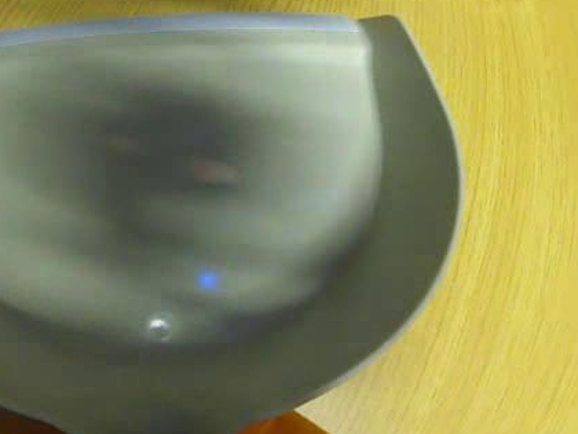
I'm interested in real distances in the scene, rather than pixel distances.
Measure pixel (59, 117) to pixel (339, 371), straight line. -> 130 mm
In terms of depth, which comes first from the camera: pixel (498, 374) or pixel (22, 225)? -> pixel (22, 225)
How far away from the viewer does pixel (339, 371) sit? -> 113 mm
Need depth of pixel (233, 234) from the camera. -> 144 mm
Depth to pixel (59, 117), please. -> 136 mm
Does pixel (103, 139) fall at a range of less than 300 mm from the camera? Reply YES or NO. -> YES
